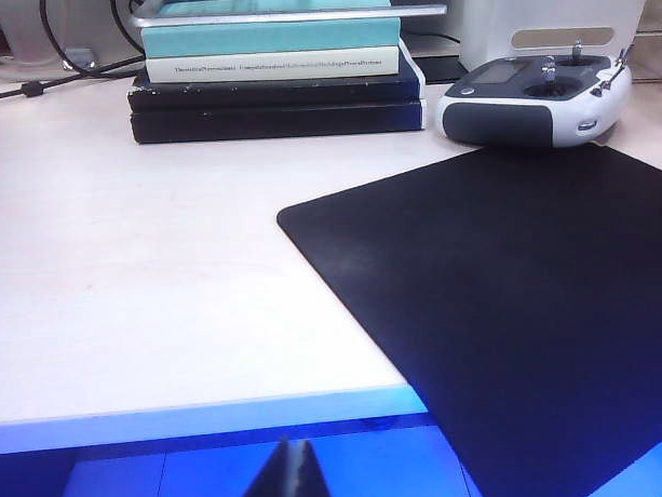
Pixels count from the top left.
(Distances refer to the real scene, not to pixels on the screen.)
pixel (x=120, y=403) to pixel (x=69, y=147) dist ... 336mm.
camera depth of pixel (x=69, y=147) ... 491mm.
nearest to cam (pixel (x=567, y=493)|pixel (x=35, y=451)) ... Pixel (x=567, y=493).
pixel (x=216, y=359) distance from pixel (x=567, y=493) ... 178mm.
